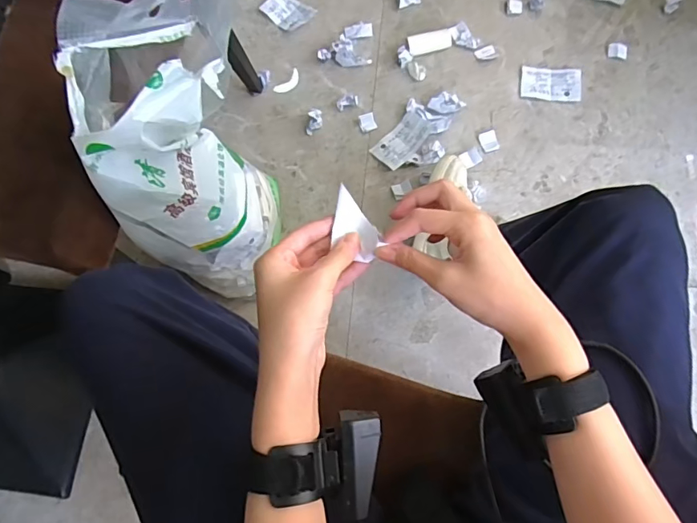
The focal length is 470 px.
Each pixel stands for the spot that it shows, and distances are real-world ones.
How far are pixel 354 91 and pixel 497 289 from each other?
2.878ft

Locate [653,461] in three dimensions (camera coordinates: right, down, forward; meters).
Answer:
(0.227, 0.149, 0.345)

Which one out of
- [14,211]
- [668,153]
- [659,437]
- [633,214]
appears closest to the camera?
[659,437]

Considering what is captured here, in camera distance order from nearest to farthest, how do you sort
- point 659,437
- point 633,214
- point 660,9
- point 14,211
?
point 659,437
point 633,214
point 14,211
point 660,9

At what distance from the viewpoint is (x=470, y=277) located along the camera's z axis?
1.044 feet

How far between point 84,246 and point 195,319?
19.8 centimetres

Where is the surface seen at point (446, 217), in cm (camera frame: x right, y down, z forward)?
(6.8, -3.0, 32.9)

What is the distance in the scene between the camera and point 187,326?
1.441ft

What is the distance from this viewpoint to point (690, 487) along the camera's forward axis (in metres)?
0.350

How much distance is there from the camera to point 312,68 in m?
1.106

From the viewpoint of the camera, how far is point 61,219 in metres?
0.536

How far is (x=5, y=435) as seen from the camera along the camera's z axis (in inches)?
32.24

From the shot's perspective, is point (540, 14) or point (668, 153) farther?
point (540, 14)

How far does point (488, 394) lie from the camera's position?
0.355 m

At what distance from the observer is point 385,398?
441 millimetres

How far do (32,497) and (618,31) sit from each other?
59.99 inches

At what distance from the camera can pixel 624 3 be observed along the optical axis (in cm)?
111.9

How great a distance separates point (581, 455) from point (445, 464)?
0.514 ft

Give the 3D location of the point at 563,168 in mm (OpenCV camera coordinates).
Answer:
(454, -196, 1010)

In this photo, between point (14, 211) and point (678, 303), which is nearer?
point (678, 303)

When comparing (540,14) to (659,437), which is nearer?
(659,437)

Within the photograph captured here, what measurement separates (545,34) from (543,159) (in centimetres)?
31.5

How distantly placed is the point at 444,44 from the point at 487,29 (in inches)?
4.29
